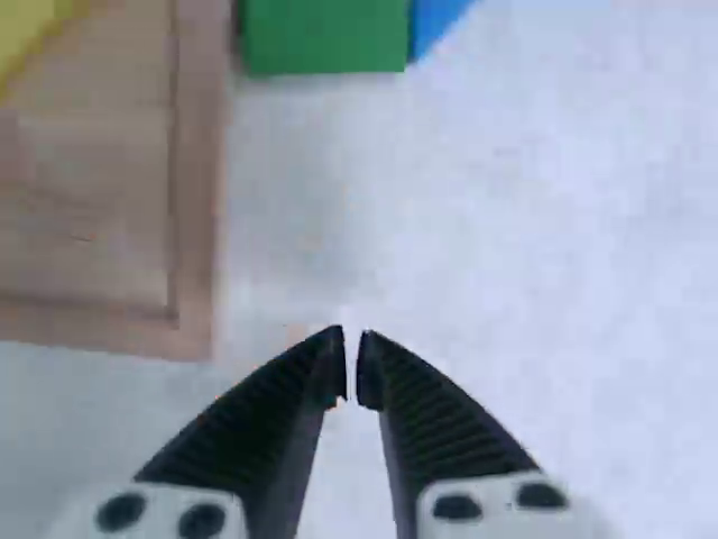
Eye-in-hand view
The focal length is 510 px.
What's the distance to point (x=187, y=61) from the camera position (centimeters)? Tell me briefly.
Roughly 12.3 cm.

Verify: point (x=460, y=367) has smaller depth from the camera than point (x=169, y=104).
nope

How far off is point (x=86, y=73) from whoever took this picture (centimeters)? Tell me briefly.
The depth is 12.3 cm.

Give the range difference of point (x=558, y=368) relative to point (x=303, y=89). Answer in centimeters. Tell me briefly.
by 2.6 cm

